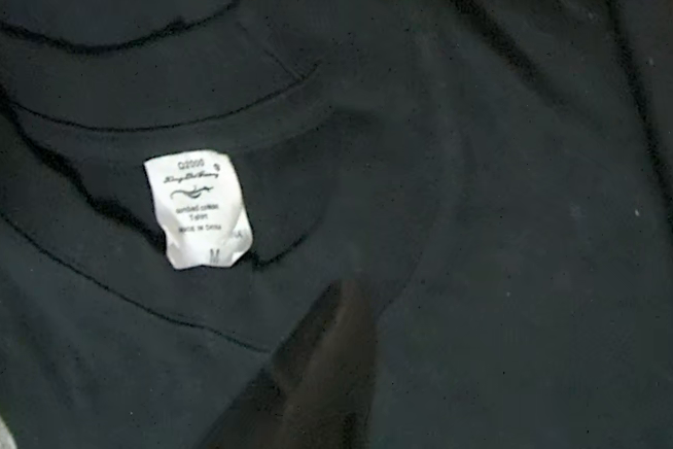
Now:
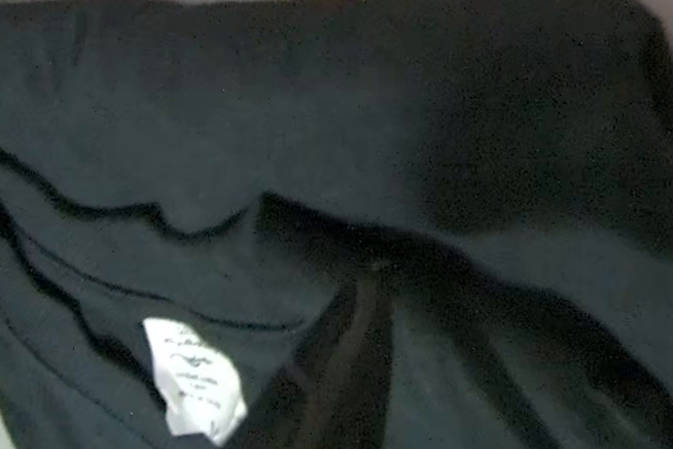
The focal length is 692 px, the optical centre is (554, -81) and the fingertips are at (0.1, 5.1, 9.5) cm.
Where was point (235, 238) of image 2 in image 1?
out of view
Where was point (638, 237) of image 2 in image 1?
out of view
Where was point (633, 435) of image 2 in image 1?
[581, 13]
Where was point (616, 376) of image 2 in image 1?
out of view
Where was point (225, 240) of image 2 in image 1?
[246, 3]
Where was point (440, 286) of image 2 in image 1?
out of view
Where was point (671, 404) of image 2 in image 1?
out of view
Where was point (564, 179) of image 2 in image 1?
out of view
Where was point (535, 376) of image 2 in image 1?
[508, 0]
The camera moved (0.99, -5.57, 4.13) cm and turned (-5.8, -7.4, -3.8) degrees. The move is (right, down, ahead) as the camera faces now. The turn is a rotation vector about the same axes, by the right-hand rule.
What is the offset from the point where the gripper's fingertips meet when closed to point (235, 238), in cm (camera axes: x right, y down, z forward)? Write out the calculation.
In image 1: out of view, so can't triangulate
Depth ≈ 12.3 cm
Right of the camera ≈ -5.7 cm
Down from the camera ≈ 5.3 cm
Offset = (right, down, depth) − fingertips = (-5.7, 5.3, 12.3) − (0.1, 5.1, 9.5) = (-5.8, 0.2, 2.8) cm
Would closing now pinch that exact spot? no
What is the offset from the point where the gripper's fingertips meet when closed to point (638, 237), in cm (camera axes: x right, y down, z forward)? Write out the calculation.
In image 1: out of view, so can't triangulate
Depth ≈ 8.4 cm
Right of the camera ≈ 1.0 cm
Down from the camera ≈ 3.6 cm
Offset = (right, down, depth) − fingertips = (1.0, 3.6, 8.4) − (0.1, 5.1, 9.5) = (0.9, -1.5, -1.1) cm
Would closing now pinch that exact spot? no
